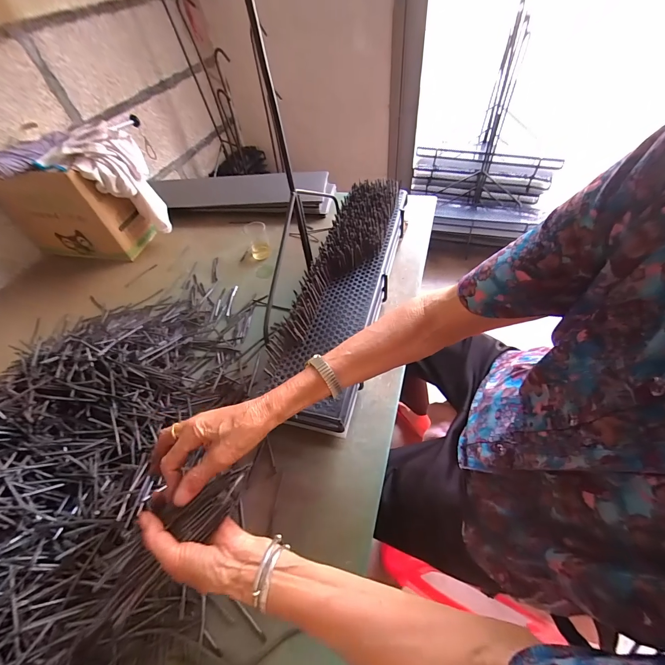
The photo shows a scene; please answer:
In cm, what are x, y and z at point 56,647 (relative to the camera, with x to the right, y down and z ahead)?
(-29.8, 34.0, 33.9)

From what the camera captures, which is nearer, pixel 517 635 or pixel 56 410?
pixel 517 635

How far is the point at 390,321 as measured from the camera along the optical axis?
389 mm

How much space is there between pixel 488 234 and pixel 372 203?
1.091 m

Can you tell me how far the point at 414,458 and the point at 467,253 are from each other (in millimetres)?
1345

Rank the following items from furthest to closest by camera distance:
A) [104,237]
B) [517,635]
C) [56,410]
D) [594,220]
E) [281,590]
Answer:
[104,237] → [56,410] → [281,590] → [517,635] → [594,220]

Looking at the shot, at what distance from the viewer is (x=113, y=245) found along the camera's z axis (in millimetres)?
828

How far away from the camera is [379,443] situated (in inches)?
19.13

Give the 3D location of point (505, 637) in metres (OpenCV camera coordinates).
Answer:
(0.137, 0.243, 0.250)

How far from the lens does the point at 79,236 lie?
2.734 ft

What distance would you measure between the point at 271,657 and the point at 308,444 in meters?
0.236

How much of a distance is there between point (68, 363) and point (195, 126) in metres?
1.235

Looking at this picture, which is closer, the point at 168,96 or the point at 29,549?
the point at 29,549

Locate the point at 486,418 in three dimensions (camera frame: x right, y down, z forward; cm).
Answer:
(21.6, 12.0, 43.9)

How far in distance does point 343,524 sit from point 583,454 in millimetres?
302

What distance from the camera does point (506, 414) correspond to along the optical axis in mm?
414

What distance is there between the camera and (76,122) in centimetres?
96.5

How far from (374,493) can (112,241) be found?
869 mm

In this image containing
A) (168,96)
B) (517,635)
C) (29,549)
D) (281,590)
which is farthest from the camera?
(168,96)

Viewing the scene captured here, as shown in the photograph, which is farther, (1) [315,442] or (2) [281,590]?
(1) [315,442]

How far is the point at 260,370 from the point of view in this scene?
0.592 m

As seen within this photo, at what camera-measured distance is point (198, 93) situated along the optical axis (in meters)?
1.351

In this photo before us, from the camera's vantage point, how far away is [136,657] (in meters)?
0.360
